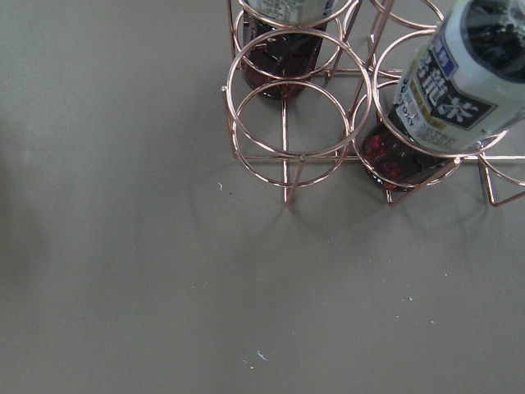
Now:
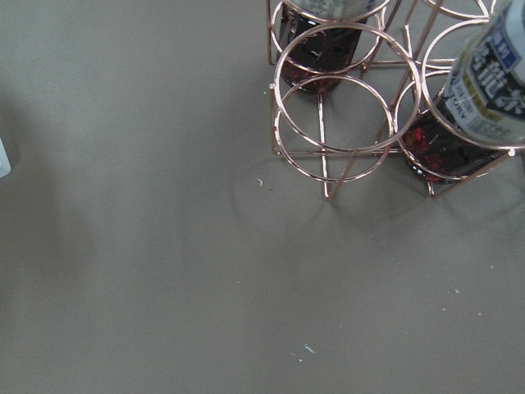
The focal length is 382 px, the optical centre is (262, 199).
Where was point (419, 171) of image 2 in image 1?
[377, 179]
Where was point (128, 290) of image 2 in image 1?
[80, 294]
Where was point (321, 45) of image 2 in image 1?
[281, 50]
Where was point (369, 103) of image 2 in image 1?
[332, 110]
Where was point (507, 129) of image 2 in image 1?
[451, 137]
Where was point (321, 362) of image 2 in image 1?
[275, 369]
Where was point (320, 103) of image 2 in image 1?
[284, 109]
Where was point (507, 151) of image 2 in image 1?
[453, 159]
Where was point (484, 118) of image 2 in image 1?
[429, 126]
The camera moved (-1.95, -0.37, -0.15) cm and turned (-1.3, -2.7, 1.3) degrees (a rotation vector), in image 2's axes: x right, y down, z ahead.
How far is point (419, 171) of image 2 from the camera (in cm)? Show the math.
Match in image 1: (377, 179)
Lens distortion: small
Without the rotation = (377, 179) rotated by (1.3, 2.7, -1.3) degrees = (397, 167)
Shift in x = 397 − 419 = -22 px
Pixels from centre = 397 − 262 = 135 px
Depth = (focal length × move right − pixels from centre × move ahead) ÷ shift = (382 × (-1.95) − 135 × (-0.15)) ÷ (-22) = (-744.9 − (-20.25)) ÷ (-22) = -724.65 ÷ (-22) = 32.9 cm
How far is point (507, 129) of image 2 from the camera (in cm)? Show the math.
Match in image 1: (451, 137)
Lens distortion: small
Without the rotation = (451, 137) rotated by (1.3, 2.7, -1.3) degrees = (473, 122)
Shift in x = 473 − 507 = -34 px
Pixels from centre = 473 − 262 = 211 px
Depth = (focal length × move right − pixels from centre × move ahead) ÷ shift = (382 × (-1.95) − 211 × (-0.15)) ÷ (-34) = (-744.9 − (-31.65)) ÷ (-34) = -713.25 ÷ (-34) = 21.0 cm
